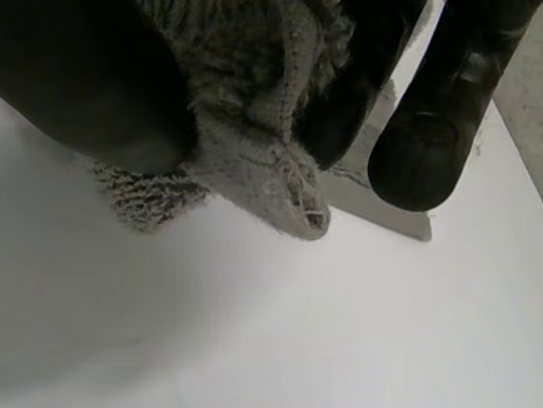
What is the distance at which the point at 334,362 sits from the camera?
0.249 metres

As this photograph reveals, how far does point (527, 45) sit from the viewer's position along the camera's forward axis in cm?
62.3

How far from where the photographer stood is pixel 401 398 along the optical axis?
275 mm

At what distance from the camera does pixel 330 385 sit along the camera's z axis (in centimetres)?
24.1

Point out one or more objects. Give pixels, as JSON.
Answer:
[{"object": "cloth", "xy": [235, 40]}]

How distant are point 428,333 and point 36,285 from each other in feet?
0.736

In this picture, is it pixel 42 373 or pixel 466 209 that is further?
pixel 466 209

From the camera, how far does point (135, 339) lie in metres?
0.179

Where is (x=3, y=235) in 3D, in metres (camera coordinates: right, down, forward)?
(-0.076, 0.009, 0.160)

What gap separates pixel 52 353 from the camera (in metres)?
0.157

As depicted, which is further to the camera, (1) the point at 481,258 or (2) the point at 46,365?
(1) the point at 481,258

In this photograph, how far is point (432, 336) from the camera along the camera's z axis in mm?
322

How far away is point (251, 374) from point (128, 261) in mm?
62

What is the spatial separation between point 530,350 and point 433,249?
0.123 m

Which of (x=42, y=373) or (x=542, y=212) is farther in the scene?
(x=542, y=212)

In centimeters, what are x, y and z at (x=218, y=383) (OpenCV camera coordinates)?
(-1.8, 6.1, 19.7)

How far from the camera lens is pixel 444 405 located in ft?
0.989

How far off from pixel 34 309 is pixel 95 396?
30mm
